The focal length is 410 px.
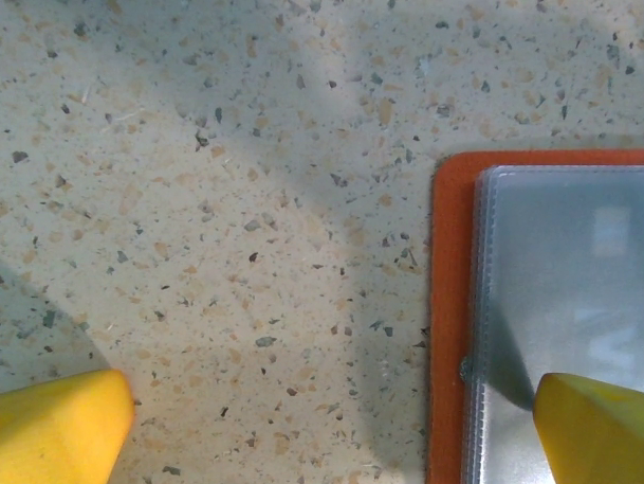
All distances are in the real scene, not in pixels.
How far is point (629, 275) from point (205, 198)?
9.7 centimetres

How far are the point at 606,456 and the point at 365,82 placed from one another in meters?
0.085

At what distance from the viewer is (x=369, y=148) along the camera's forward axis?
3.68 inches

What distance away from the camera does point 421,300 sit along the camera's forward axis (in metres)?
0.099

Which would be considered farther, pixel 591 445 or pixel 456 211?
pixel 456 211

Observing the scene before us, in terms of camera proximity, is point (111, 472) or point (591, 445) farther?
point (111, 472)

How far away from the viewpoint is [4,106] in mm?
84

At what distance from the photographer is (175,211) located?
90 mm

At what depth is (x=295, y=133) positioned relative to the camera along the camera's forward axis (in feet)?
0.300

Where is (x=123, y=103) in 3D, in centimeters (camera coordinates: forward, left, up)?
(8.6, 4.2, 2.9)

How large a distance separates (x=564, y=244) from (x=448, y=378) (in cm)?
4.1

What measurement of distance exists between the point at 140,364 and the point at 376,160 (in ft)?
0.234

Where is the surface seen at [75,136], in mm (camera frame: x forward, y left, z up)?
(86, 52, 22)

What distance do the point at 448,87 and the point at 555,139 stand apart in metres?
0.030

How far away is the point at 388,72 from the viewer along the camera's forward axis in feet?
0.302

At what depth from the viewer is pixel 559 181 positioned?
0.088 meters

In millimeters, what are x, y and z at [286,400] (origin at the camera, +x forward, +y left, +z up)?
(98, 9, -38)

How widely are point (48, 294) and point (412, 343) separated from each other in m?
0.084

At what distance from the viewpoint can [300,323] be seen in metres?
0.097

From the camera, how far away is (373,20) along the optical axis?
0.090m
